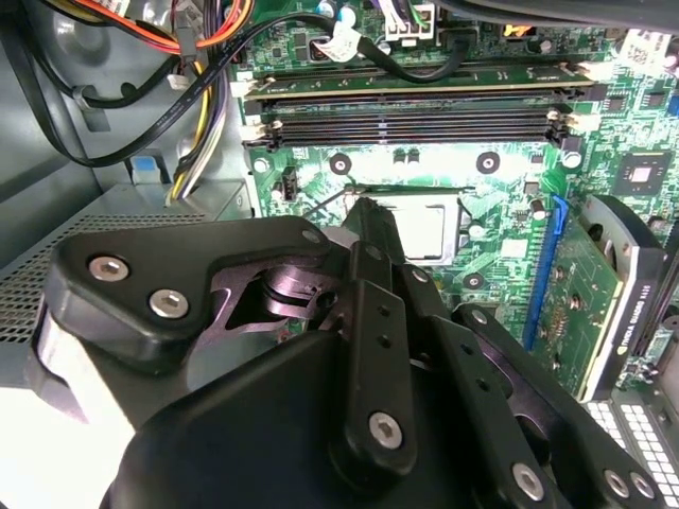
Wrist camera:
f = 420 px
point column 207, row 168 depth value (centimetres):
25
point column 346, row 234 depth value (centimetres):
14
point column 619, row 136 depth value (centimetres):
19
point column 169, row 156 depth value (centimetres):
25
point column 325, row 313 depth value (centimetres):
12
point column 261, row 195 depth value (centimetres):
24
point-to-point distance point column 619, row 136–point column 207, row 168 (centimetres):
21
